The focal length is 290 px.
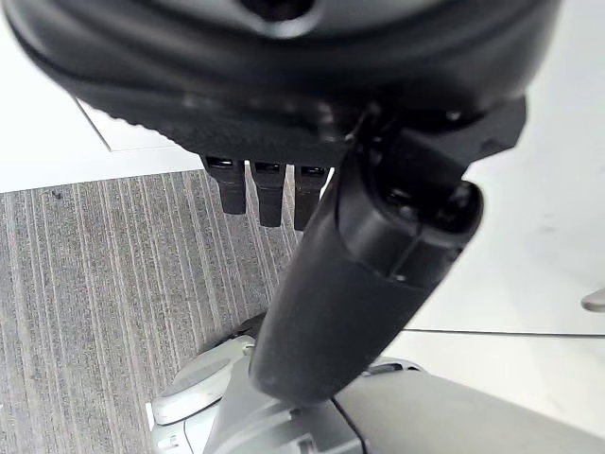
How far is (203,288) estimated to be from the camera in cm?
59.2

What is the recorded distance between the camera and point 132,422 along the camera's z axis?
1.710 ft

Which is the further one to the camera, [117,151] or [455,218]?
[117,151]

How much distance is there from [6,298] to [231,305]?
0.398 meters

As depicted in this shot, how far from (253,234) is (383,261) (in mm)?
607

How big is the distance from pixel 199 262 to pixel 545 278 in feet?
1.865

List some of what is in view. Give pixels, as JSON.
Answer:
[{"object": "striped grey floor", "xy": [95, 285]}]

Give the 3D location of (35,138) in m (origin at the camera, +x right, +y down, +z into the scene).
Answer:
(-0.423, -0.149, 0.428)

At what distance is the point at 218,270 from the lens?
1.987ft

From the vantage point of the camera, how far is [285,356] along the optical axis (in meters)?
0.072

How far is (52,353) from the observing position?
1.691 feet

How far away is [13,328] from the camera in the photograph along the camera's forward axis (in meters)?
0.507

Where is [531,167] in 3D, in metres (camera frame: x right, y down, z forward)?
(0.151, -0.049, 0.201)

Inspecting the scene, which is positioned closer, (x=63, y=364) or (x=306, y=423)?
(x=306, y=423)

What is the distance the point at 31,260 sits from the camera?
1.756ft

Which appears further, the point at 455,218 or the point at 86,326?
the point at 86,326

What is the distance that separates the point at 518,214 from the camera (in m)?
0.217

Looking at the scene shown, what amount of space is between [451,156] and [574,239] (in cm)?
20.0
